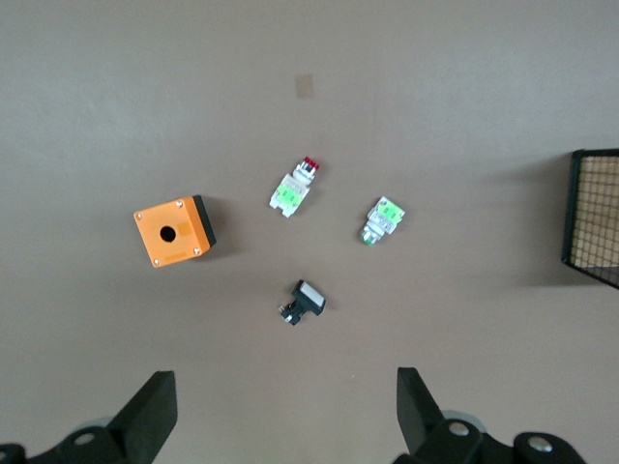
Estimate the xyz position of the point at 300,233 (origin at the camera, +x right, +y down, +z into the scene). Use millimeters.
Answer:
(-18, -4, 542)

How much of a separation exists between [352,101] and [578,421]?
60.1cm

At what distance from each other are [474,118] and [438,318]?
0.945ft

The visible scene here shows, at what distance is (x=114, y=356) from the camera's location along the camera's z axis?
604mm

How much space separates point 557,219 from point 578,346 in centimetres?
20.0

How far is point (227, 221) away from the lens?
1.787 ft

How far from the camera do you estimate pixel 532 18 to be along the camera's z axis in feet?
1.53

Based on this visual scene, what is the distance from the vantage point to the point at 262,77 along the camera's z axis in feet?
1.63

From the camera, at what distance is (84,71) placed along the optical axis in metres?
0.51

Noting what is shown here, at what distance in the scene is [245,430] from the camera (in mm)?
622

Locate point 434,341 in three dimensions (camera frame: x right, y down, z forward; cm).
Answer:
(18.6, 16.0, 56.7)

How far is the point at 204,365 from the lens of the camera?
599 mm

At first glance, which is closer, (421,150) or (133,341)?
(421,150)

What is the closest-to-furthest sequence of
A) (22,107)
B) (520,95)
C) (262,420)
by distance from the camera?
(520,95), (22,107), (262,420)

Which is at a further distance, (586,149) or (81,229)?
(81,229)

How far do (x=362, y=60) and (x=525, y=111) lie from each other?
0.23m

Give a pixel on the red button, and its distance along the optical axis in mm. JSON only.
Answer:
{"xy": [297, 188], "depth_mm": 500}

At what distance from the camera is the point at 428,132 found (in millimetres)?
502
